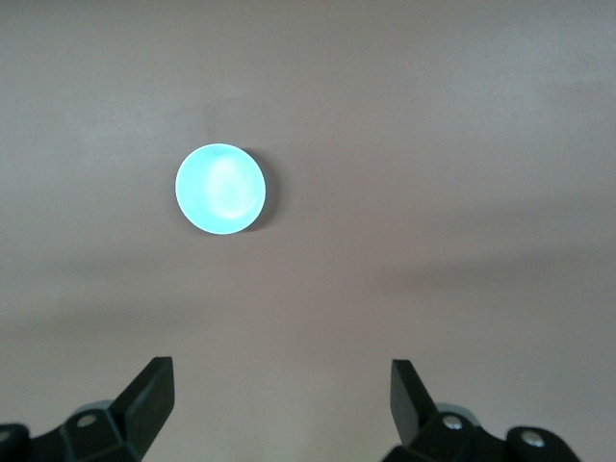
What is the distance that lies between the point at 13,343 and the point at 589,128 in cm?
92.0

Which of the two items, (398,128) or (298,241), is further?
(298,241)

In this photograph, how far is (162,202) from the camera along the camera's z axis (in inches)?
21.33

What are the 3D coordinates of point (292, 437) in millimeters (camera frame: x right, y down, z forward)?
(-31, 341, 615)

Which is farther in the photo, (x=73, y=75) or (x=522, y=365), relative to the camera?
(x=522, y=365)

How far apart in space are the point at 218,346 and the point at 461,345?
37.9 centimetres

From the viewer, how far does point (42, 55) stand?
0.50 metres

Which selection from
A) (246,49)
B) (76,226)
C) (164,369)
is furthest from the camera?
(76,226)

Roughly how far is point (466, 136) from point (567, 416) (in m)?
0.48

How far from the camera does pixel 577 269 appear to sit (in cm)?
54.1

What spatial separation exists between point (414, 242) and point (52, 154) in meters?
0.54

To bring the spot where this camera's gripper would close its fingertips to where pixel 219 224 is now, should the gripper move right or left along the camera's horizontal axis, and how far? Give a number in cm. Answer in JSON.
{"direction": "left", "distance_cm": 11.6}

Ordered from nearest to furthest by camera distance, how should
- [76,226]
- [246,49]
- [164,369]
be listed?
[164,369], [246,49], [76,226]

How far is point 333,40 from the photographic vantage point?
1.603 ft

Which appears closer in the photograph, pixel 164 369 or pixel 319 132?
pixel 164 369

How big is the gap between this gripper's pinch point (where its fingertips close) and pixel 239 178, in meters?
0.40

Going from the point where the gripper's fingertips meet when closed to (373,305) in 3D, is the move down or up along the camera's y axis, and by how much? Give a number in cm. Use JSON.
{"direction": "down", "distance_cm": 5.1}

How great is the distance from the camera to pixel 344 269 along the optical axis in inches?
21.76

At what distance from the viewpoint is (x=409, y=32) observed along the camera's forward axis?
0.48 metres

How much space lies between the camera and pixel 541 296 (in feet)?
1.81

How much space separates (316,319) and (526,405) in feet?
1.20

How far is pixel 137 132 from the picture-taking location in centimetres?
52.2

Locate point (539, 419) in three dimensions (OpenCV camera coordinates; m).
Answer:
(0.368, 0.300, 0.592)

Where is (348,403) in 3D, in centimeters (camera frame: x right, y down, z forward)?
(6.2, 27.6, 59.8)

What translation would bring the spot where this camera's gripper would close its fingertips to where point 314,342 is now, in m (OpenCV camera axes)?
(0.017, 0.111, 0.415)

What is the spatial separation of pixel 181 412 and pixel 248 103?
503mm

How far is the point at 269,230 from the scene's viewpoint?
1.788 ft
